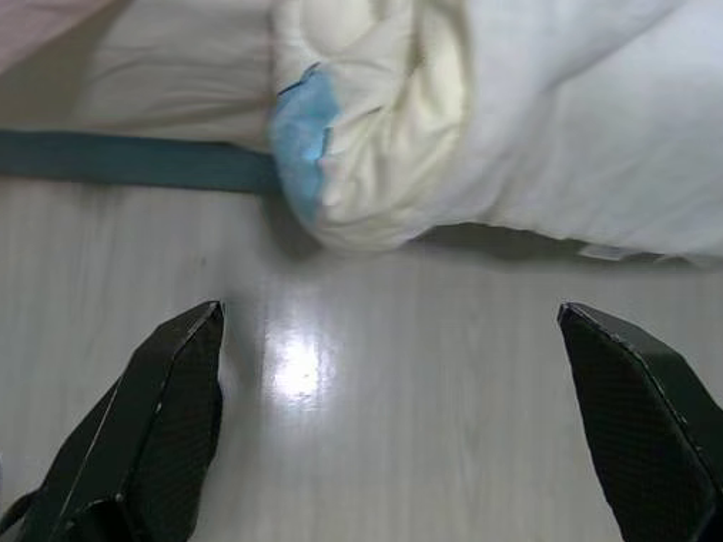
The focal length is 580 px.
Which one is more distant from the lens: the pale wooden floor at pixel (360, 479) or the spot at (337, 196)?
The pale wooden floor at pixel (360, 479)
So how far away from us is the spot at (96, 484) in this picture?
6.8 cm
How far back from the lens is the spot at (665, 110)?
34.2 cm
